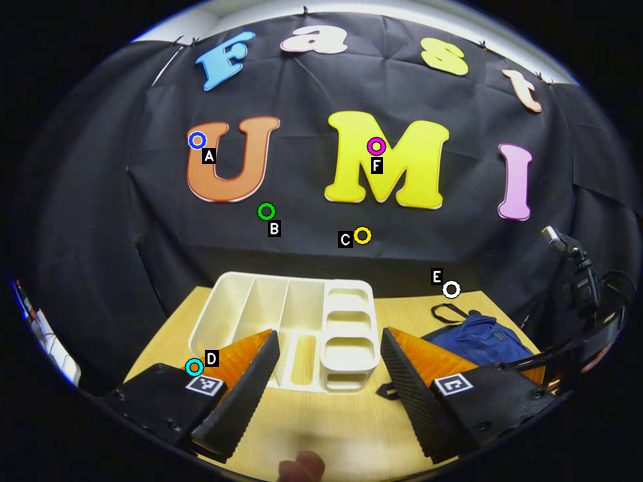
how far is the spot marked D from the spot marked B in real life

Close to 0.547 meters.

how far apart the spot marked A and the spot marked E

approx 1.059 meters

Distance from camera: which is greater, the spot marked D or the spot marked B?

The spot marked B, by depth.

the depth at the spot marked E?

Its depth is about 0.662 meters.

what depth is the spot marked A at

Close to 0.526 meters.

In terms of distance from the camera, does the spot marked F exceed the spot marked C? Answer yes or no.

No

